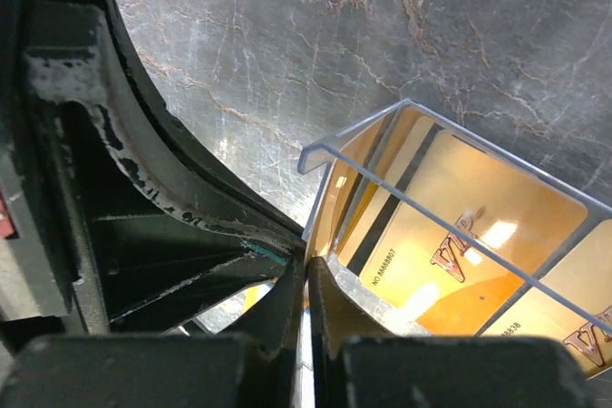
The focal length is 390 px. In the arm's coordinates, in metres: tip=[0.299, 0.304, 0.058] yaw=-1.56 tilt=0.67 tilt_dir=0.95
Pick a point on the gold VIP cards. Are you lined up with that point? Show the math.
Gold VIP cards: at (481, 236)
Spot straight below the gripper: (337, 237)
Offset right in the picture: about 0.053 m
Offset up in the picture: about 0.010 m
Picture right, in the arm's axes = (cos(yaw), sin(yaw)) = (cos(-1.56), sin(-1.56)) = (0.011, -1.000)
Picture up, in the arm's axes = (-sin(yaw), cos(yaw)) = (1.000, 0.011)
Move = offset right * picture right + offset up * picture up = 0.053 * (0.011, -1.000) + 0.010 * (1.000, 0.011) = (0.011, -0.053) m
Goal = tip + move = (0.299, 0.304) + (0.011, -0.053) = (0.310, 0.251) m
Distance to move = sqrt(0.011^2 + (-0.053)^2) = 0.054 m
Lined up (within 0.02 m)? 0.054 >= 0.02, so no
